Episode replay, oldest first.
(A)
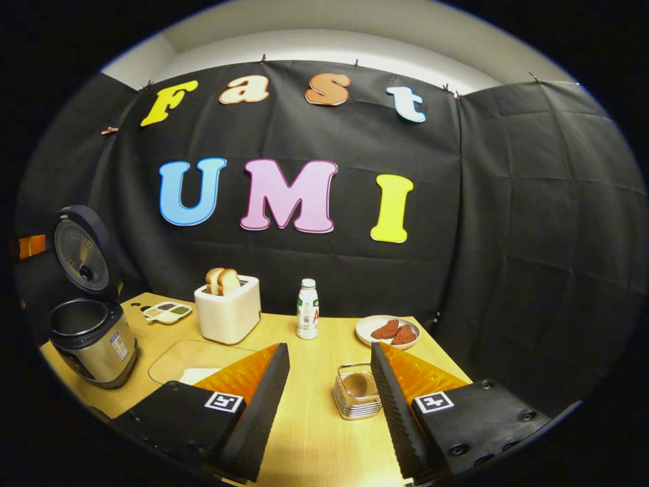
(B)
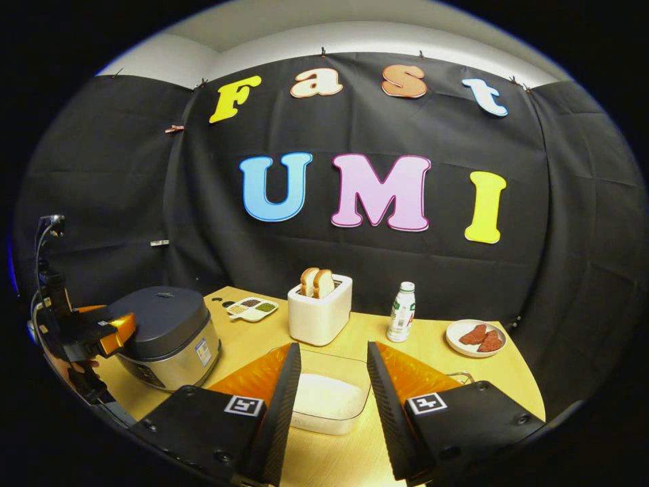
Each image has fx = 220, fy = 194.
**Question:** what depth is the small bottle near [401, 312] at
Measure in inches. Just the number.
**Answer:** 20.9

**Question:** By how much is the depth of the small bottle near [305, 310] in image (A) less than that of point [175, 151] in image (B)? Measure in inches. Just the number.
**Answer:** 11.8

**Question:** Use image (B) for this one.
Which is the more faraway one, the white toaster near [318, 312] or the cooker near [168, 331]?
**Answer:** white toaster

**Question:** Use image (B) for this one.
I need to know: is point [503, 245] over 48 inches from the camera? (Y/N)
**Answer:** N

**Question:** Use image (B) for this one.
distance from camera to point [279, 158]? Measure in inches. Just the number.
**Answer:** 32.3

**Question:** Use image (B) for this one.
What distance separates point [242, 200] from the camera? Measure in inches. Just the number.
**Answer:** 35.0

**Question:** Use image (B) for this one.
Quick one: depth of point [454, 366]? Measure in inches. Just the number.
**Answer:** 15.7

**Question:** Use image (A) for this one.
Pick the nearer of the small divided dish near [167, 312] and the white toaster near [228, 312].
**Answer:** white toaster

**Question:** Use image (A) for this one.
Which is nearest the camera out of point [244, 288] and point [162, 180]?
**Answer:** point [244, 288]

